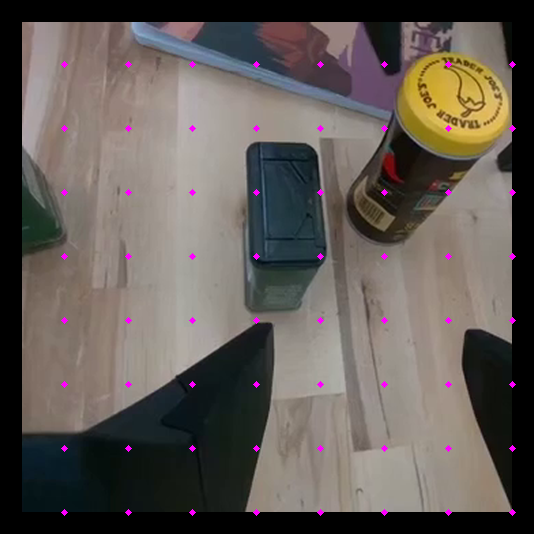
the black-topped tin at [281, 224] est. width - 3.3cm
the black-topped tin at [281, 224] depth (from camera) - 18.1cm
